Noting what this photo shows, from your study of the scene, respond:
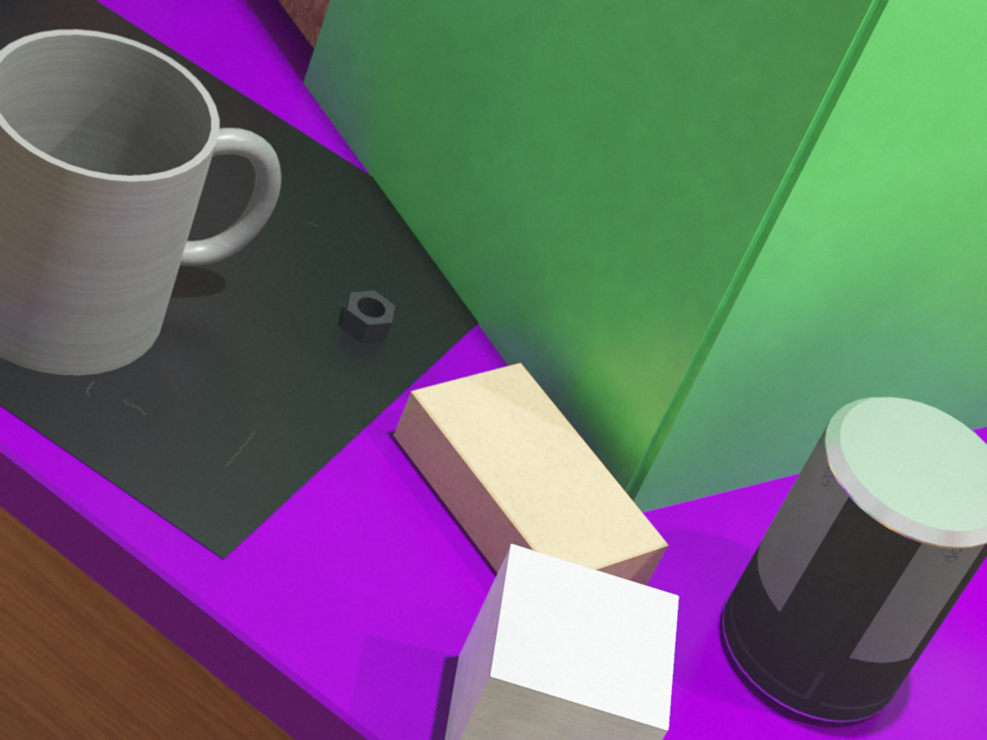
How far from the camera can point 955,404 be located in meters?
1.040

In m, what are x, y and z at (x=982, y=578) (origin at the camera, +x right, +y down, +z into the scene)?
(0.205, 0.088, 0.997)

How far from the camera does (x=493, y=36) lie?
3.189 feet

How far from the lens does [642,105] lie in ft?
2.952

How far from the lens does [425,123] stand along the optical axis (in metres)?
1.023

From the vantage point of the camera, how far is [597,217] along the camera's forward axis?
36.78 inches

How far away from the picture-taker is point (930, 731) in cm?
92.2

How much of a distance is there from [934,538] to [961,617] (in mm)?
149

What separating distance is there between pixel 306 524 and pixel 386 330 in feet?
0.382

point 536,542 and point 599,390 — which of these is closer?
point 536,542

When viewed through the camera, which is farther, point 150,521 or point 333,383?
point 333,383

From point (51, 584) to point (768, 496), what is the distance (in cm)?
76.7

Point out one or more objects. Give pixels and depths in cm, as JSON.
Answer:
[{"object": "block", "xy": [565, 657], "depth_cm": 80.4}, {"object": "can", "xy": [862, 559], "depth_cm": 85.0}]

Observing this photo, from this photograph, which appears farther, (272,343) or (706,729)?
(272,343)

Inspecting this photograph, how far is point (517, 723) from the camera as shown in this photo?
0.801 meters

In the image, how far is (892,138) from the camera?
33.62 inches

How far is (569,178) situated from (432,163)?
98mm

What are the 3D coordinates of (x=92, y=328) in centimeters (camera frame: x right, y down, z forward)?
(-15.2, -1.6, 90.1)
